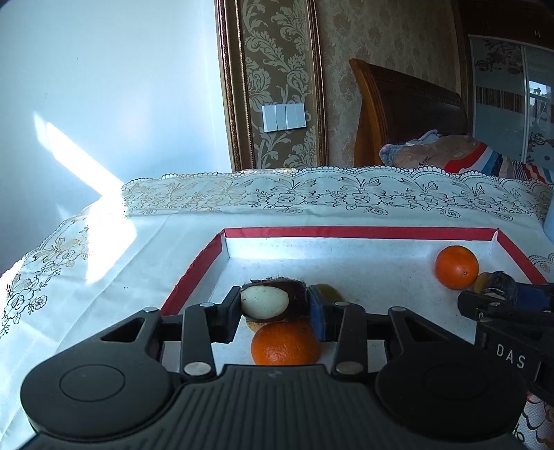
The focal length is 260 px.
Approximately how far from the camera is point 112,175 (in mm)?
661

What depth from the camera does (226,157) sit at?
0.784m

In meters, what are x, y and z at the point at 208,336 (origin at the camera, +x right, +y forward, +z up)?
(-0.021, 0.077, -0.034)

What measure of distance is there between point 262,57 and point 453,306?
32.86 inches

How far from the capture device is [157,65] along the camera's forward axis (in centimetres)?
59.4

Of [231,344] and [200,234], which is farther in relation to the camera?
[200,234]

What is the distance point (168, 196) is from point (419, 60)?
1824 mm

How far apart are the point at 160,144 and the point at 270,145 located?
1.193 ft

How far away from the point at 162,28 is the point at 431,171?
820 millimetres

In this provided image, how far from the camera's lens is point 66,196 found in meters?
0.590

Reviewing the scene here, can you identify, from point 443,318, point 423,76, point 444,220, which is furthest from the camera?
point 423,76

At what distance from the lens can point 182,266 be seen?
269 millimetres

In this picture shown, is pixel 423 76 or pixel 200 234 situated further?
pixel 423 76

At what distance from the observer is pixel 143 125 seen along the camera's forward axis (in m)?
0.656

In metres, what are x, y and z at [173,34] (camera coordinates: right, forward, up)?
(-0.297, 0.568, 0.587)

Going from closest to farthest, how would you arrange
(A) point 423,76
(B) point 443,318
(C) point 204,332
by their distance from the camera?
1. (C) point 204,332
2. (B) point 443,318
3. (A) point 423,76

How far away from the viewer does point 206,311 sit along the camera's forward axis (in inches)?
3.97

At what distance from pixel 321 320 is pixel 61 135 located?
0.811m

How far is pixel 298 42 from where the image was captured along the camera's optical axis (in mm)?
745

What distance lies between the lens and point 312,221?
1.106 ft

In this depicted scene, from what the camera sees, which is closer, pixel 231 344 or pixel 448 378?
pixel 448 378

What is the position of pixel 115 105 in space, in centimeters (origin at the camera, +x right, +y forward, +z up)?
(-45.6, 58.3, 36.0)

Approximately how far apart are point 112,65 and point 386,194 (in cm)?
77.9
